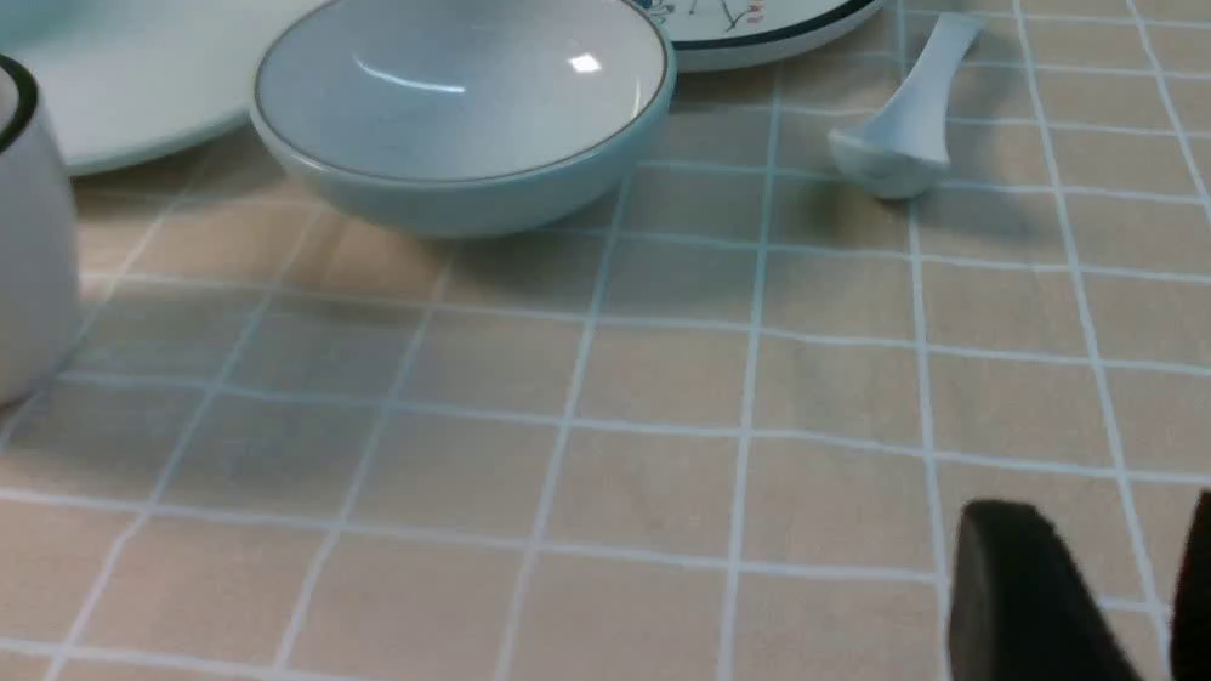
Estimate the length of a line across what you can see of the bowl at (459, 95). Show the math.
Actual size: about 12.2 cm
Edges: (254, 103), (669, 103)
Size in the image = 669 - 254 = 415 px
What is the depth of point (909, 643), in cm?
24.8
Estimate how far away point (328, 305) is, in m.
0.326
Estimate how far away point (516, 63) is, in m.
0.391
